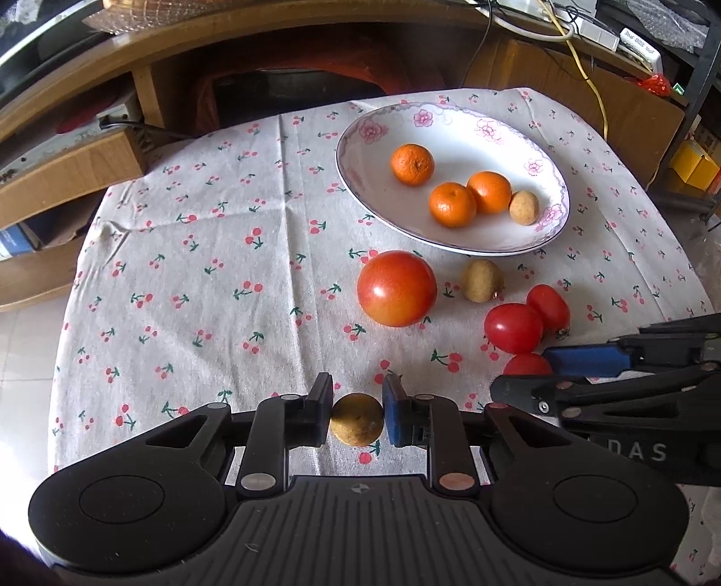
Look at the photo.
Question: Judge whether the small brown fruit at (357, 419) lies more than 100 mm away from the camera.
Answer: yep

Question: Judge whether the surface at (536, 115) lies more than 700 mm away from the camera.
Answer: nope

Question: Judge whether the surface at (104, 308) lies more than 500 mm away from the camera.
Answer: nope

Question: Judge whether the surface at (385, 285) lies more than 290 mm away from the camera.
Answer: nope

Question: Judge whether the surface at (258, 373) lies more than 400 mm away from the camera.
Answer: nope

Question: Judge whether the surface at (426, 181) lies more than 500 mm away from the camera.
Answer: nope

